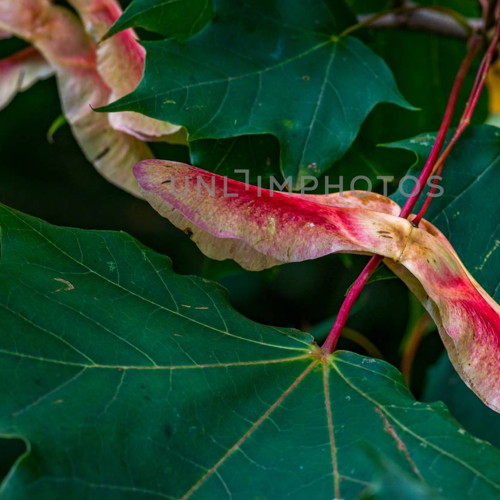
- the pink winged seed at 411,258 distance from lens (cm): 18
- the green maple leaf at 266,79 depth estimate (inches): 8
